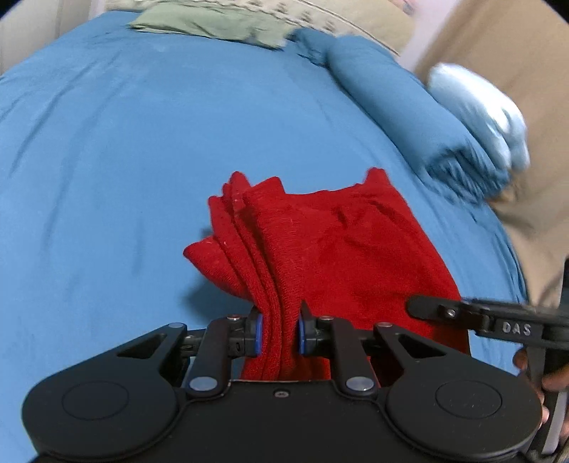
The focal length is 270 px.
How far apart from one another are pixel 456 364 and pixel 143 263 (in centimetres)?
25.9

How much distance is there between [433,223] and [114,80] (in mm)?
776

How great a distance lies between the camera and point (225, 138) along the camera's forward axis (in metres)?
0.405

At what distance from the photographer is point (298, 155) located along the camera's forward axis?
1.481ft

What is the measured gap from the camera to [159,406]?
0.158 feet

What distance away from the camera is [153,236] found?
0.840 feet

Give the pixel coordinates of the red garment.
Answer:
(330, 256)

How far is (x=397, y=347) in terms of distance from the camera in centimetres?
7.7

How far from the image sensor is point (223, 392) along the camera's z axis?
5.8 centimetres

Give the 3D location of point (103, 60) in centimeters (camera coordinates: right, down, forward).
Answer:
(-47.4, -49.2, 43.7)

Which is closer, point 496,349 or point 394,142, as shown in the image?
point 496,349

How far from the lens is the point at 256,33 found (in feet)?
2.728

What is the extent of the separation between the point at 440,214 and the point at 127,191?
2.063 feet

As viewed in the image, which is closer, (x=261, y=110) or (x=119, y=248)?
(x=119, y=248)

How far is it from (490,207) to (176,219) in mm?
1089

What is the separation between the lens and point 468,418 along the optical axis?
0.129 feet

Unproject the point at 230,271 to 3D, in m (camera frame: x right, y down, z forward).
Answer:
(-0.030, 0.014, 0.148)

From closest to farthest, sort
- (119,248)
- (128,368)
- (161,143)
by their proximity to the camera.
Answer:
(128,368)
(119,248)
(161,143)
